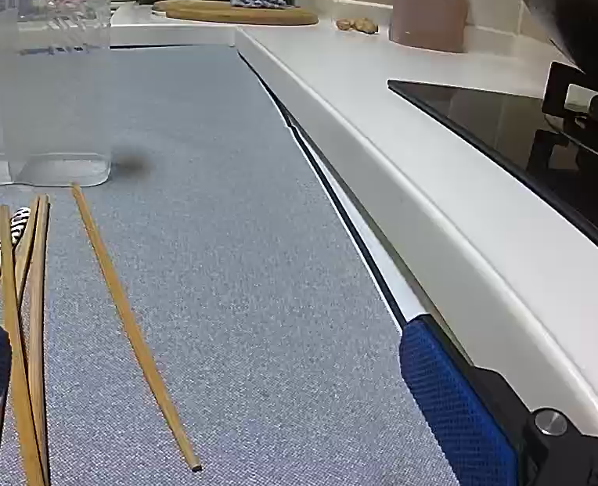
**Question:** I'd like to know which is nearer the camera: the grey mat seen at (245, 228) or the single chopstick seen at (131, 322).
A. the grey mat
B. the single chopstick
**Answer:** B

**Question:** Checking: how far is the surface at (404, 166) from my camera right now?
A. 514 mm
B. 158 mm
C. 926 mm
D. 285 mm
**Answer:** D

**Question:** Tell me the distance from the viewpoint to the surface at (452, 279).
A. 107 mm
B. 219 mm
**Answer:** B

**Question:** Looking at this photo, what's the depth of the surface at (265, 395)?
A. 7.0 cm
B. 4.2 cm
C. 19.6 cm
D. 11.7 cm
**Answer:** C

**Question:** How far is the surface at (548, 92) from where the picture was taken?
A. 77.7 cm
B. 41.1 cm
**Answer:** B

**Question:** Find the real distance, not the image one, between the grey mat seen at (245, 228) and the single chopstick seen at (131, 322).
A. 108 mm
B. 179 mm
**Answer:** A

